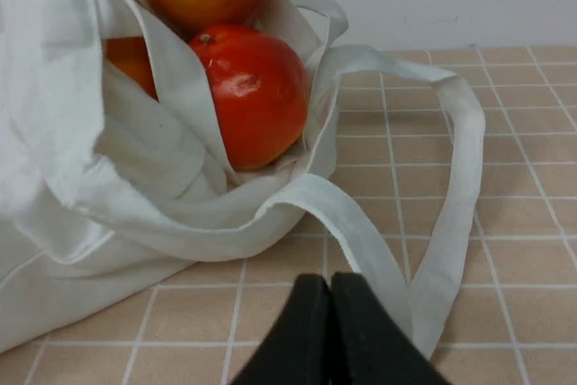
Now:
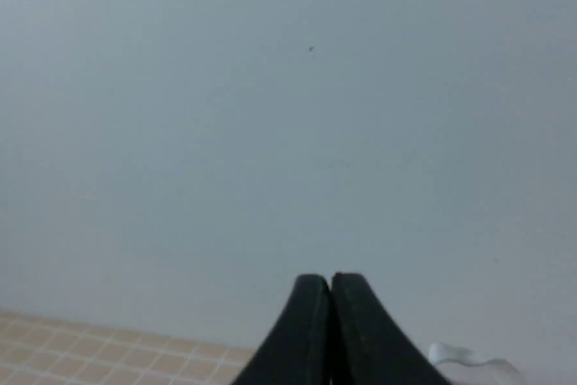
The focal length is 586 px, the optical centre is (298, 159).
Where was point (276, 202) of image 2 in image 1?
out of view
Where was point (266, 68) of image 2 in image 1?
out of view
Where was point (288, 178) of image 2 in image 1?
out of view
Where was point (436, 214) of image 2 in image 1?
out of view
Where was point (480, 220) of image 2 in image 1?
out of view
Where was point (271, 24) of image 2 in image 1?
out of view
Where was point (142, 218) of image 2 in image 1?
out of view
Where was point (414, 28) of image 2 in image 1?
out of view
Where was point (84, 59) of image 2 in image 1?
out of view
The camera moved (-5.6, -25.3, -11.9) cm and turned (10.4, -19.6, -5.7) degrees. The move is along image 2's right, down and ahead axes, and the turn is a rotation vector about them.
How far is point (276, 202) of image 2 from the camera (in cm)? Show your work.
Same point in image 1: out of view, so can't triangulate
Estimated depth: about 56.8 cm
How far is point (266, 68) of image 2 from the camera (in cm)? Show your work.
Same point in image 1: out of view, so can't triangulate
Estimated depth: about 49.6 cm
